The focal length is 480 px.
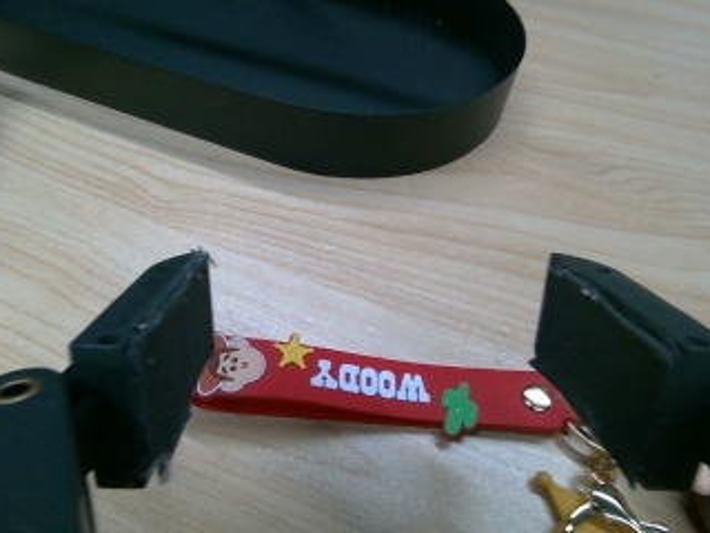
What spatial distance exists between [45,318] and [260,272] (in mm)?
67

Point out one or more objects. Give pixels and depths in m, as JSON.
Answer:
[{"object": "red strap", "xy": [367, 387], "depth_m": 0.129}]

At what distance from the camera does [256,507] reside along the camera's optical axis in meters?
0.12

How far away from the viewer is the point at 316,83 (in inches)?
9.04

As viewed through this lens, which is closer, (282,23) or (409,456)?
(409,456)

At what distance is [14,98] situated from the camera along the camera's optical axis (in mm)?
210

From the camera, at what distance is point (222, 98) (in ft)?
0.59

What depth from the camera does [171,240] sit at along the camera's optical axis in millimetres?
166

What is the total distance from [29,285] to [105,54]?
0.324ft

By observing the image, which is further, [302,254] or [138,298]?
[302,254]

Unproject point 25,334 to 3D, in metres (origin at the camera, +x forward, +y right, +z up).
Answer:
(0.139, -0.098, -0.020)

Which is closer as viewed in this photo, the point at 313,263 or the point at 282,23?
the point at 313,263

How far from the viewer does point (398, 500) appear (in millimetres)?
119

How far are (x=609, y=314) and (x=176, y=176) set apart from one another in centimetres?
16.1

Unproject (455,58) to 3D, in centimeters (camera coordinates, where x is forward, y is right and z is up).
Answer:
(25.5, 5.3, 10.9)

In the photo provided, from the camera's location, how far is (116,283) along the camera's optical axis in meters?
0.15

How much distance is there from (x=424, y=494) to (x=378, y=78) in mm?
188

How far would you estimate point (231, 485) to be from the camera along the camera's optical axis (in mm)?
118
